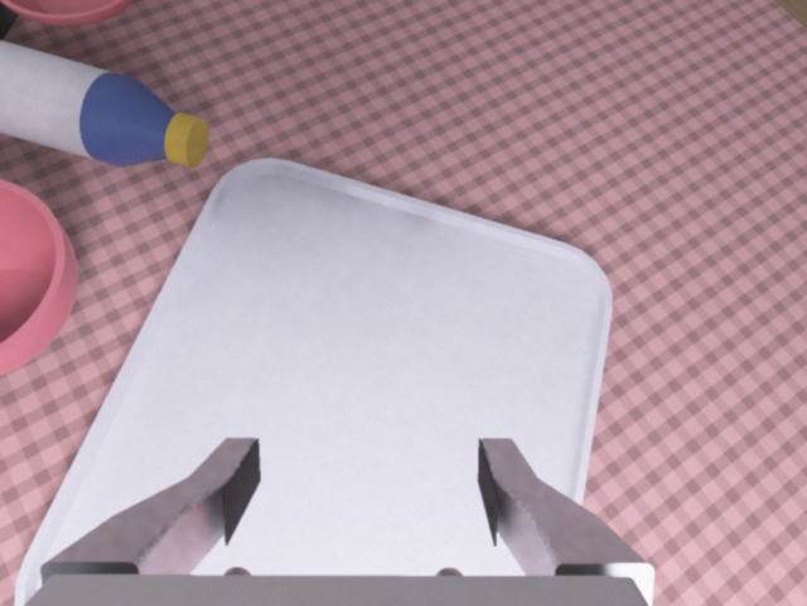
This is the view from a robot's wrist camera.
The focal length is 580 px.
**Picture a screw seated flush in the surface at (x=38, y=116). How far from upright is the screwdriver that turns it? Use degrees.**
56

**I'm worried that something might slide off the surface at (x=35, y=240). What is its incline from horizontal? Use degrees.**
56

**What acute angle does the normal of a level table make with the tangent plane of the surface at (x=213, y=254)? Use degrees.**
90

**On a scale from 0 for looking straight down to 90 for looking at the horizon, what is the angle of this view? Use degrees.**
23

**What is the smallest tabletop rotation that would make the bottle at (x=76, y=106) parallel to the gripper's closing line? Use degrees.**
15

